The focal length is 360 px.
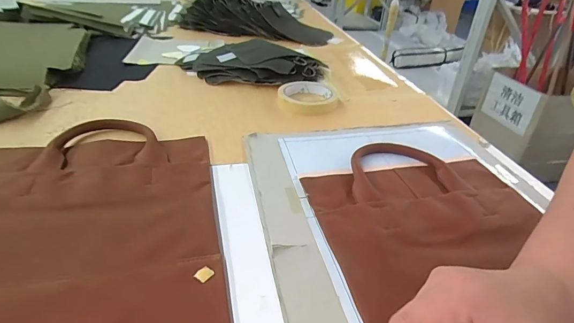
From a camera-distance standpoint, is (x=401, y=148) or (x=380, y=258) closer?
(x=380, y=258)

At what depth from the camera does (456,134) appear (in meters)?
0.515

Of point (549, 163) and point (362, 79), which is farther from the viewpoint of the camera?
point (549, 163)

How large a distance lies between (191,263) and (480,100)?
6.669ft

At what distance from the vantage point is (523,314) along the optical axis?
0.635 ft

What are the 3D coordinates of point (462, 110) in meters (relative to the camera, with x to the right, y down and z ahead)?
(1.024, -0.294, 2.046)

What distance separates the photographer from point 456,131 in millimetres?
522

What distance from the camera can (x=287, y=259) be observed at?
309 millimetres

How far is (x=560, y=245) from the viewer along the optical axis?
237 millimetres

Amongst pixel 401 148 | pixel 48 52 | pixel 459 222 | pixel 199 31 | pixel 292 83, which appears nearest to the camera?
pixel 459 222

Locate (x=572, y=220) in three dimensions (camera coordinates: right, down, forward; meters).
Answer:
(0.206, 0.043, 0.251)

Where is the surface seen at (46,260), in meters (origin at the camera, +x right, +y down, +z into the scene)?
(-0.189, 0.078, 0.289)

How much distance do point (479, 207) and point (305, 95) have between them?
0.339 m

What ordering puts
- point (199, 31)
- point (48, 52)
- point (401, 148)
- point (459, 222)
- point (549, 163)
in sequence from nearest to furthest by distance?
point (459, 222) → point (401, 148) → point (48, 52) → point (199, 31) → point (549, 163)

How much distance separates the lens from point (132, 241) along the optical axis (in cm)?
31.2

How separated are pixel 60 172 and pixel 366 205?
316mm

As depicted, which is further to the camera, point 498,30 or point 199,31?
point 498,30

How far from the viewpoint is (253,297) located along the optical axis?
0.278 metres

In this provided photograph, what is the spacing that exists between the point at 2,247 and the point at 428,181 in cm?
40.9

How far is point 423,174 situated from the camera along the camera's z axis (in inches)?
16.58

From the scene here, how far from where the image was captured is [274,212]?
36.0 centimetres

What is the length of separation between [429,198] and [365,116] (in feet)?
0.745

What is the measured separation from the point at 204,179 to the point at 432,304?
10.50 inches
